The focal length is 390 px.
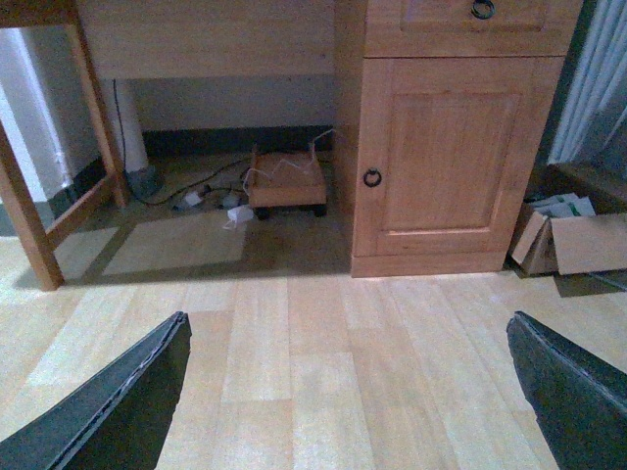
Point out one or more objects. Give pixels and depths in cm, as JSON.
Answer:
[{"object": "smooth wooden cabinet door", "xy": [446, 158], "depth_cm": 89.3}]

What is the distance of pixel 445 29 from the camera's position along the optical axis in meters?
0.753

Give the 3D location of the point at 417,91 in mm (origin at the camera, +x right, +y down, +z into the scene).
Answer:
(216, -309, 811)

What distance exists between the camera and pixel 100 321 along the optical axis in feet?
2.908

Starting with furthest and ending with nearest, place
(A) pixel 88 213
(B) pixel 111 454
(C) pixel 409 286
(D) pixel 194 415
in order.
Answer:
1. (A) pixel 88 213
2. (C) pixel 409 286
3. (D) pixel 194 415
4. (B) pixel 111 454

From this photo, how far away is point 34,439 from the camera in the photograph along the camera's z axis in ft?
0.202

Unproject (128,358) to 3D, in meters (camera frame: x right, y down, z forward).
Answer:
(-0.038, 0.025, 0.080)

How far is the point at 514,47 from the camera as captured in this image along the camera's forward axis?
2.549ft

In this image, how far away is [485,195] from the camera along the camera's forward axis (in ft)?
3.117

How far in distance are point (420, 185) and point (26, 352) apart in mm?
937

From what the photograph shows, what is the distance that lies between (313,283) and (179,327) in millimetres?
914

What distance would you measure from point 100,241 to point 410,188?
0.942 metres

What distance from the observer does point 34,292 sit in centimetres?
98.9

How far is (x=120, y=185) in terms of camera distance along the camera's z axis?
4.463 feet

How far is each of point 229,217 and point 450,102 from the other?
77.9cm

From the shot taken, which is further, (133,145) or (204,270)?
(133,145)

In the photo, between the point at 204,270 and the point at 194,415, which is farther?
the point at 204,270

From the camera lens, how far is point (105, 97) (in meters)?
1.270
